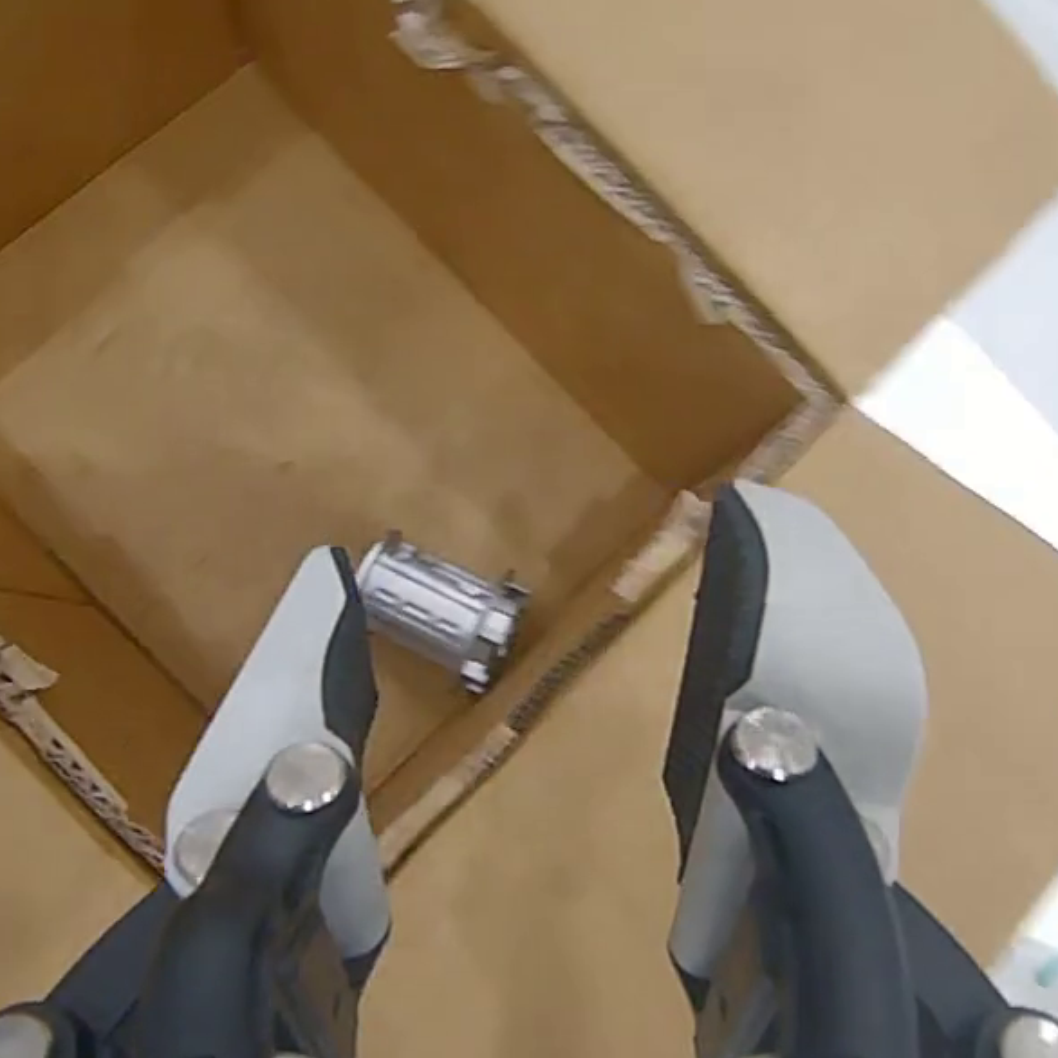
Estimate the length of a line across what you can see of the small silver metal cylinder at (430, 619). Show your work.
Real size ≈ 3.8 cm
Endpoints: (417, 654), (453, 564)
Size in the image = √((453 - 417)² + (654 - 564)²) = 97 px
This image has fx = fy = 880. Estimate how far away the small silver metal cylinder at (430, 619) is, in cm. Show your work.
Depth = focal length · real size / size in the image = 880 · 3.8 / 97 = 34.5 cm
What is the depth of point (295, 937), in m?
0.078
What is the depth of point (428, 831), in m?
0.229
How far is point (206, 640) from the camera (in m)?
0.376
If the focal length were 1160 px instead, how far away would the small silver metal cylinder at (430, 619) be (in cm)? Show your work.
Depth = focal length · real size / size in the image = 1160 · 3.8 / 97 = 45.4 cm
